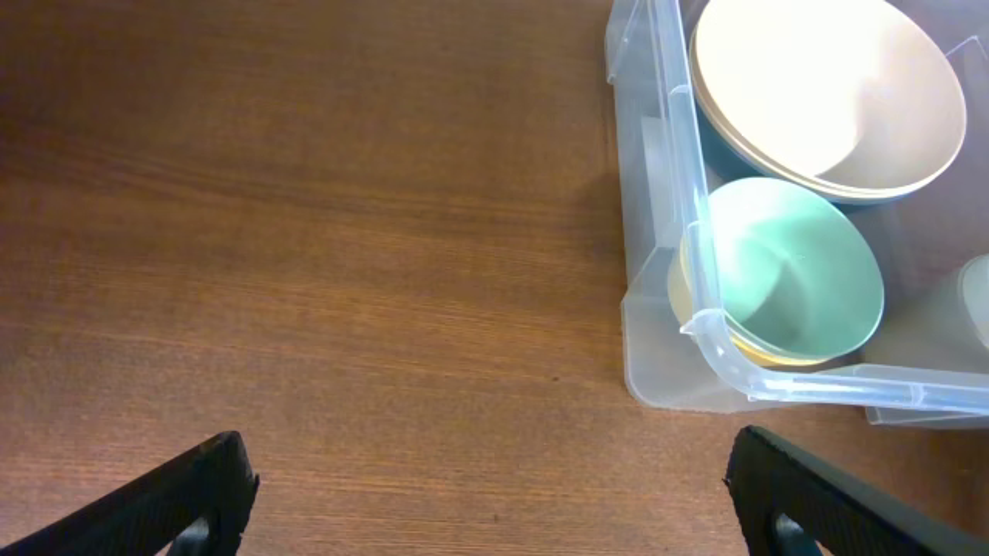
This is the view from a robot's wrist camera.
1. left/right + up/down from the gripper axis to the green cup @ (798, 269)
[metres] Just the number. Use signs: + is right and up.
(+0.213, -0.076)
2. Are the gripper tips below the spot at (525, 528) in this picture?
no
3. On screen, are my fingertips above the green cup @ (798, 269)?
no
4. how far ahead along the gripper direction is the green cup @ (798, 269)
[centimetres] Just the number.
24.8
